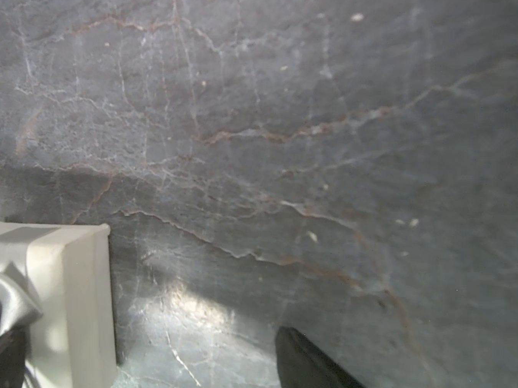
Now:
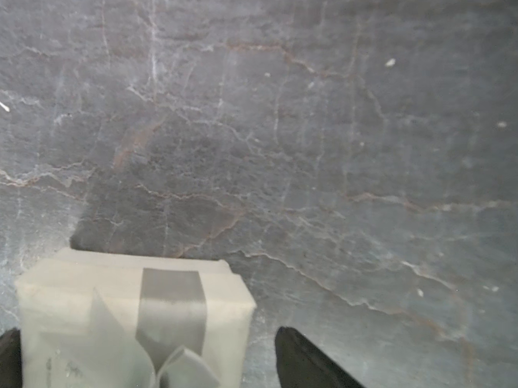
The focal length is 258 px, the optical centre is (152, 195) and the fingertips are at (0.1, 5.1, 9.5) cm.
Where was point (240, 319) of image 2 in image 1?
[50, 256]
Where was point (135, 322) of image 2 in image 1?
out of view
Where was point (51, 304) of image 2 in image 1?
out of view
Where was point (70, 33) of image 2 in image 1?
out of view
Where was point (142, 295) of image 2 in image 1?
out of view
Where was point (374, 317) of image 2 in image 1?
[266, 270]
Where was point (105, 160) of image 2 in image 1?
[11, 148]
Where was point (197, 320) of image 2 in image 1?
[20, 257]
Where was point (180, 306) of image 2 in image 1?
[10, 246]
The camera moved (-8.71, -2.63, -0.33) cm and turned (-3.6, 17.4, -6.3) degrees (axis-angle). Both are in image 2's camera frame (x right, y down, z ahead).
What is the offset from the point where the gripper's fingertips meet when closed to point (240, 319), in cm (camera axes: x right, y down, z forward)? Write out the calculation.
Match in image 1: (50, 256)
Lens distortion: small
With the camera's turn undone = (50, 256) rotated by (3.6, -17.4, 6.3) degrees = (-61, 231)
Parallax in x = -61 - 240 = -301 px
Pixels from centre = -61 - 152 = -213 px
Depth = (focal length * move right - pixels from centre * move ahead) / parallax = (258 * (-8.71) - (-213) * (-0.33)) / (-301) = (-2247.18 - 70.29) / (-301) = -2317.47 / (-301) = 7.7 cm
Right of the camera ≈ 2.6 cm
Down from the camera ≈ 3.5 cm
From the fingertips = (right, down, depth) - fingertips = (2.6, 3.5, 7.7) - (0.1, 5.1, 9.5) = (2.5, -1.6, -1.8) cm
Between the fingers? no
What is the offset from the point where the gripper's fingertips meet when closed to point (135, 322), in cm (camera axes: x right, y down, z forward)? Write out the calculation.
Match in image 1: out of view, so can't triangulate
Depth ≈ 7.7 cm
Right of the camera ≈ -0.5 cm
Down from the camera ≈ 3.5 cm
From the fingertips = (right, down, depth) - fingertips = (-0.5, 3.5, 7.7) - (0.1, 5.1, 9.5) = (-0.6, -1.6, -1.8) cm
Between the fingers? no
